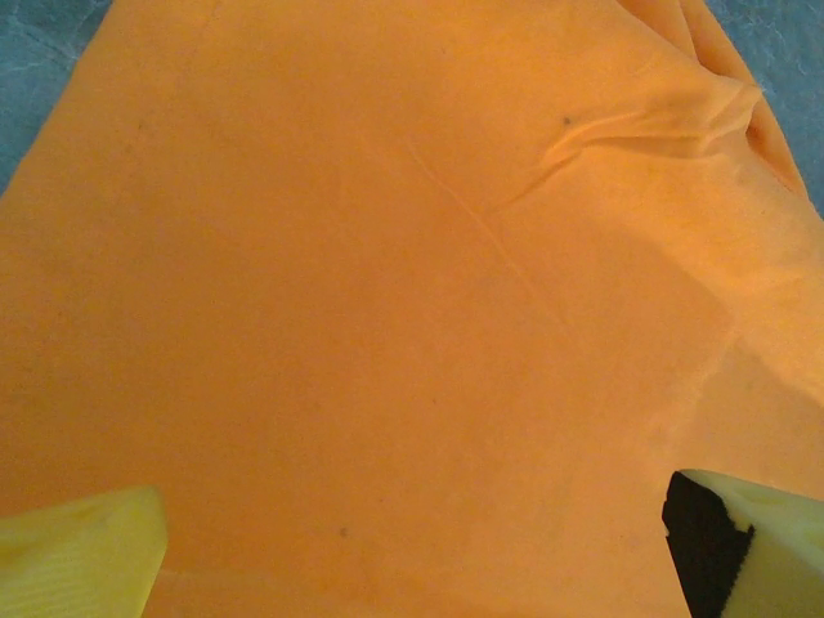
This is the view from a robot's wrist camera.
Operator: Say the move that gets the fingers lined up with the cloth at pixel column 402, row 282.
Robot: 0.4 cm to the left, 0.4 cm up
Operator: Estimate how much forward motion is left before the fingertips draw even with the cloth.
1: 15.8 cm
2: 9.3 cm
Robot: 2
